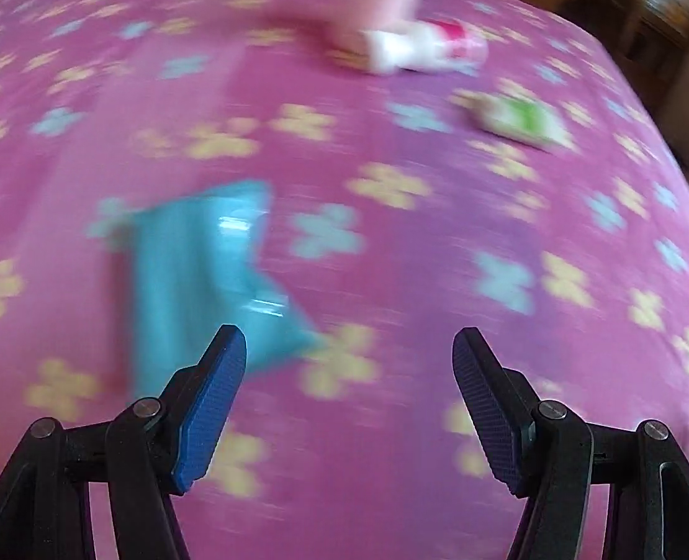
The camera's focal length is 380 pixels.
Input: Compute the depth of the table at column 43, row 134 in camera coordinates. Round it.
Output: 22 centimeters
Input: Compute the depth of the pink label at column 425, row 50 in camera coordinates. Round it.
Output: 28 centimeters
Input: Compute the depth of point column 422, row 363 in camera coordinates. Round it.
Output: 19 centimeters
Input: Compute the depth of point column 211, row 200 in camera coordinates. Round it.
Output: 18 centimeters
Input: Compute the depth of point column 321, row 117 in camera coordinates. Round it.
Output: 26 centimeters
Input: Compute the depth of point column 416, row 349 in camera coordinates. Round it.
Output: 19 centimeters
